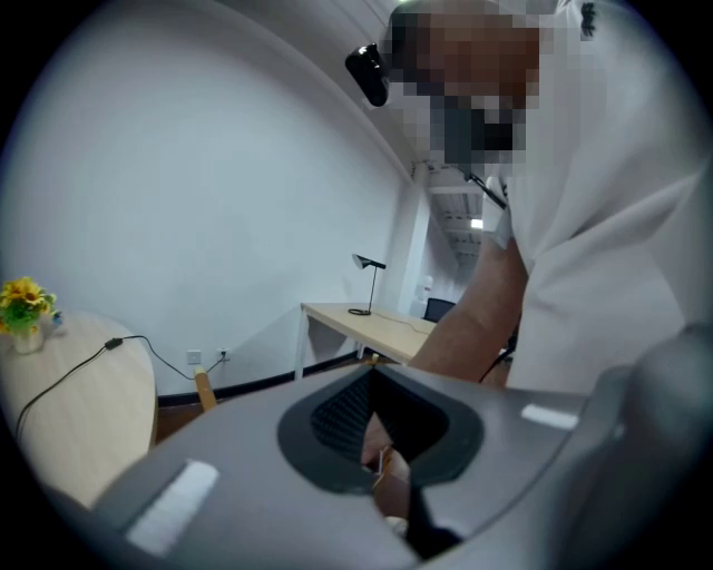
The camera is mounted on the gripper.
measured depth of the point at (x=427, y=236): 124 inches
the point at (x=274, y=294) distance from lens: 43 inches
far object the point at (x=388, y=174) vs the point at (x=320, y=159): The point at (x=388, y=174)
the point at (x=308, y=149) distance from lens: 40 inches
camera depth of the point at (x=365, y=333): 35 inches
